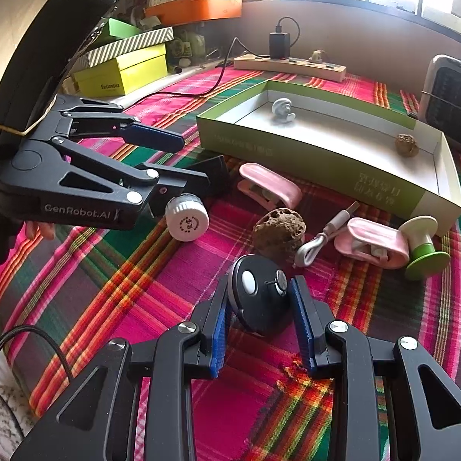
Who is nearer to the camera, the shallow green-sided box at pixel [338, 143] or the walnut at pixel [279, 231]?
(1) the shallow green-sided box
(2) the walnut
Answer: 2
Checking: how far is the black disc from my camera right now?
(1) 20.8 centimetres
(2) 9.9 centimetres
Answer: 2
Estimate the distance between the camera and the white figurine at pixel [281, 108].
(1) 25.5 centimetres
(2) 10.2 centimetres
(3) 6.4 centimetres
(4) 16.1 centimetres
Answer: 1
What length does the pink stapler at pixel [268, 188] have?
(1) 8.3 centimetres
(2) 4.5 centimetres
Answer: 2
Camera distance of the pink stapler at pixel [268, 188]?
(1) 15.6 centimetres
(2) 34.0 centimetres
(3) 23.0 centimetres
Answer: 1
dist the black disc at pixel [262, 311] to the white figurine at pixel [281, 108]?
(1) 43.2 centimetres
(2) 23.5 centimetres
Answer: 2
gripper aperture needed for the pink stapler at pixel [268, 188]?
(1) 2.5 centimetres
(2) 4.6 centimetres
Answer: 1
